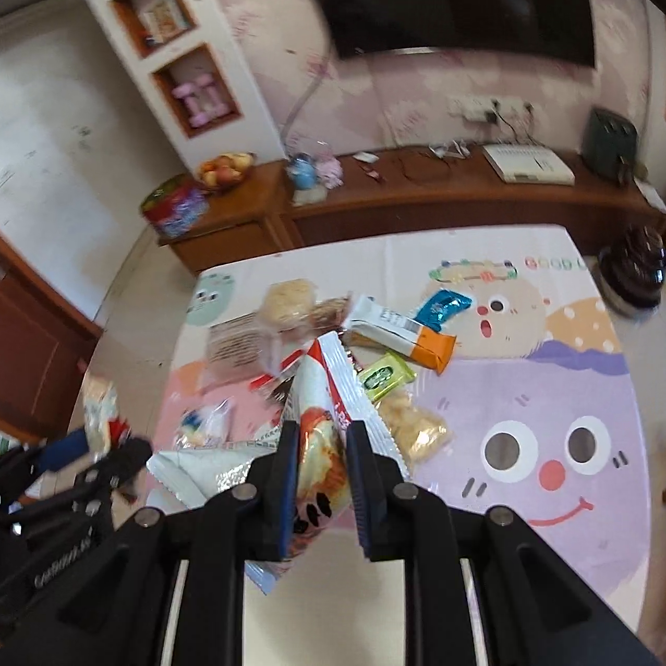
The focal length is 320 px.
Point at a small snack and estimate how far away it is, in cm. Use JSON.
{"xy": [368, 318], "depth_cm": 35.0}
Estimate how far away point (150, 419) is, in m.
1.266
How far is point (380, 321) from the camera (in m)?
0.348
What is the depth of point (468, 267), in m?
0.399
